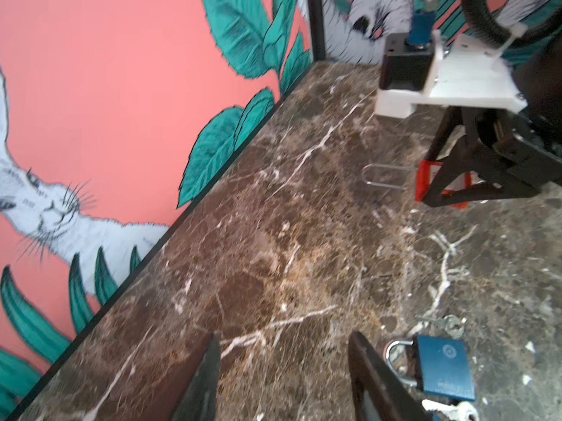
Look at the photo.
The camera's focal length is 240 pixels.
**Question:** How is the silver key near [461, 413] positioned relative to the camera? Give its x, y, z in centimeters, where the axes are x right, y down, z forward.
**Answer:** 15.4, 16.5, 20.5

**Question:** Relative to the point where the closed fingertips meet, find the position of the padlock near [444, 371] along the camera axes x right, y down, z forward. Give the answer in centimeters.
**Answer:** 14.7, 8.7, 12.0

